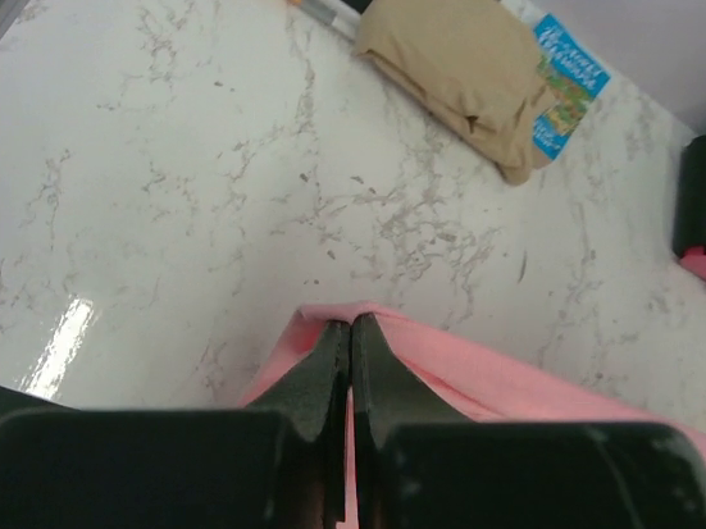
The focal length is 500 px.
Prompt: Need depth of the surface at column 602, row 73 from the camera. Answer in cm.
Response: Approximately 71.1 cm.

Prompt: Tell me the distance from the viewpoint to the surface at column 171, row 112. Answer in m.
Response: Approximately 0.479 m.

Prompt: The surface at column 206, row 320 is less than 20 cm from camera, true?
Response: No.

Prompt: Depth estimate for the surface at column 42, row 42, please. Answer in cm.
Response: Approximately 44.2 cm.

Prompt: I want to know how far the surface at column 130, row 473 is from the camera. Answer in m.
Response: Approximately 0.032 m.

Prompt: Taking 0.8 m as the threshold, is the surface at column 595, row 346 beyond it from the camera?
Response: No.

